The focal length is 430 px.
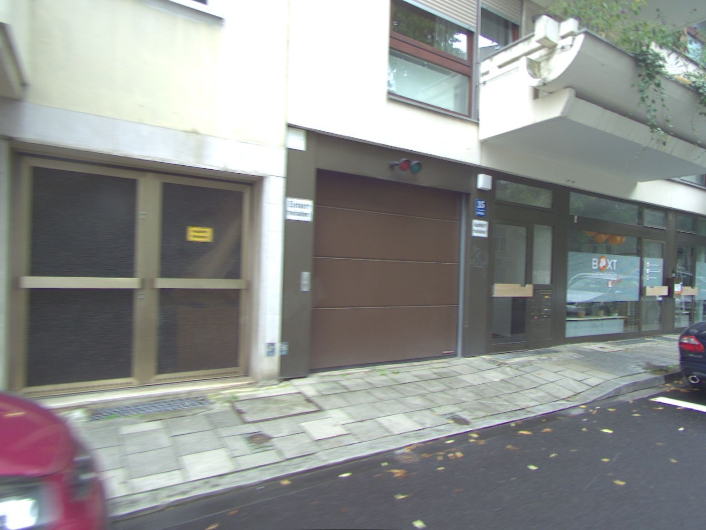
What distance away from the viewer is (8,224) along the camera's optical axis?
152 inches

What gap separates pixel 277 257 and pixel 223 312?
88 centimetres

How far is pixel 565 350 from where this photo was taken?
283 inches

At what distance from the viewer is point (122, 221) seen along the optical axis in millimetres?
4369

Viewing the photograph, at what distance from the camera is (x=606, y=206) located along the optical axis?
10456mm

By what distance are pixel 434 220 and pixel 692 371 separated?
11.9 feet

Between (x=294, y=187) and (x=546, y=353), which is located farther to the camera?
(x=546, y=353)

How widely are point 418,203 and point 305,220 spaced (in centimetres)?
197

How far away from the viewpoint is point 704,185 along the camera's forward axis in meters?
11.0

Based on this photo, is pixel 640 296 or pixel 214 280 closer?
pixel 214 280

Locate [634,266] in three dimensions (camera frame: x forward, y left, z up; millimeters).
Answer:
(9340, -6019, -41)

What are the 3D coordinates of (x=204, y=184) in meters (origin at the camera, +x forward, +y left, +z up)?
(4.77, 1.63, 0.84)

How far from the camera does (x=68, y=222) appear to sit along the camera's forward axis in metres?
4.11

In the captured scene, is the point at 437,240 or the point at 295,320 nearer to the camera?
the point at 295,320

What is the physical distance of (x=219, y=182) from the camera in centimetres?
487

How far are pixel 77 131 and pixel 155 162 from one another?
727mm

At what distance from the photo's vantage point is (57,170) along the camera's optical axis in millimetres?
4058

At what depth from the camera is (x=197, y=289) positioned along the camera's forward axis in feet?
15.9

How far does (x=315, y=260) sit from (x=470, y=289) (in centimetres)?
260

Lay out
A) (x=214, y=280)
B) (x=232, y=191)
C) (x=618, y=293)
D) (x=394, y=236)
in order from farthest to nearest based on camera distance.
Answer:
1. (x=618, y=293)
2. (x=394, y=236)
3. (x=232, y=191)
4. (x=214, y=280)

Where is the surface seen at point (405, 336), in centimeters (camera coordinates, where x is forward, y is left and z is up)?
(625, -76, -98)

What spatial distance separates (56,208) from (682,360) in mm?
7129

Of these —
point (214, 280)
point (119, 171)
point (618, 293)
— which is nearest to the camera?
point (119, 171)
